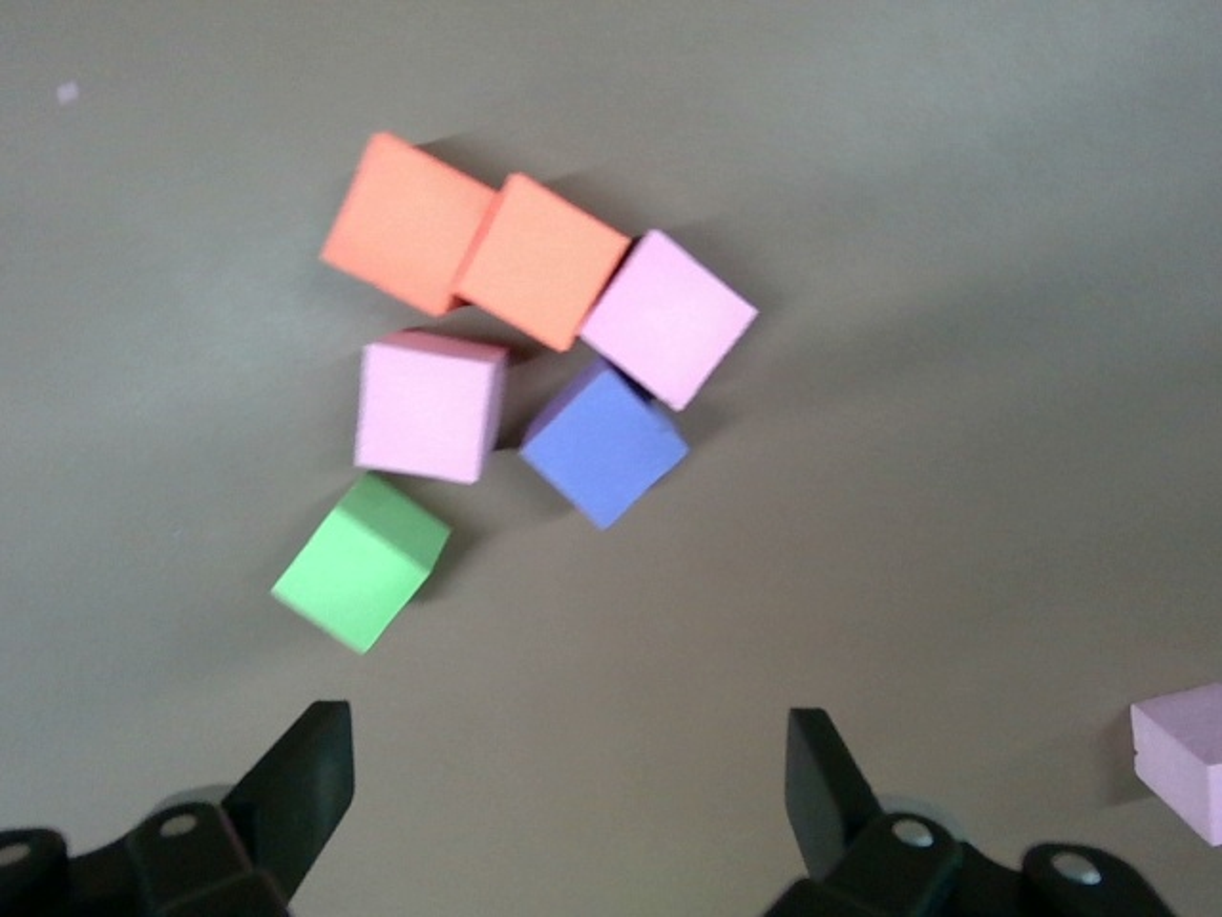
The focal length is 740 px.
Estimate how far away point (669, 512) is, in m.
0.441
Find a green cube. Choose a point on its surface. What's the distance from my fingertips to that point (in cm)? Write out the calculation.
Where the fingertips would meet: pixel (570, 746), depth ≈ 16.4 cm
Green cube: pixel (359, 564), depth ≈ 38.0 cm
Forward = object depth - fingertip depth = 38.0 - 16.4 = 21.6 cm
Right of the fingertips ≈ -12.2 cm
Down from the fingertips ≈ -1.2 cm
Distance = √(forward² + right² + down²) = √(21.6² + (-12.2)² + (-1.2)²) = 24.8 cm
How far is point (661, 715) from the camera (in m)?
0.479
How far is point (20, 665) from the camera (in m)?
0.457
